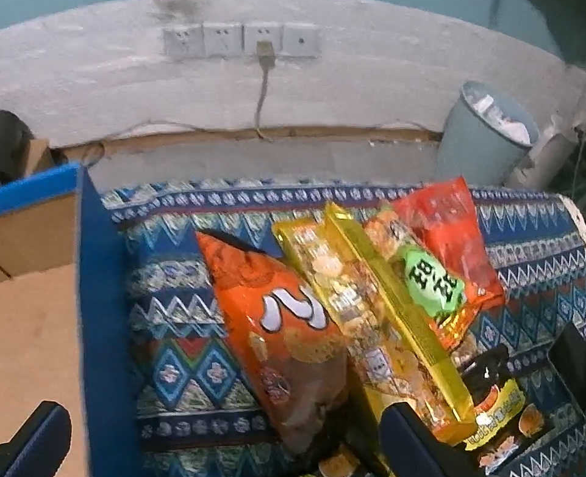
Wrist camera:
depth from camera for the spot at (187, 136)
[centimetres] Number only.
93.0
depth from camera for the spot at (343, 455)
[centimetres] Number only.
22.5
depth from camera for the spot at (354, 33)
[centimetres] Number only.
77.2
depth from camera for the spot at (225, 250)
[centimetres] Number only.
24.8
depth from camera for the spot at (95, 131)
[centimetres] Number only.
84.0
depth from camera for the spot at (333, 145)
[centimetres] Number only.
101.0
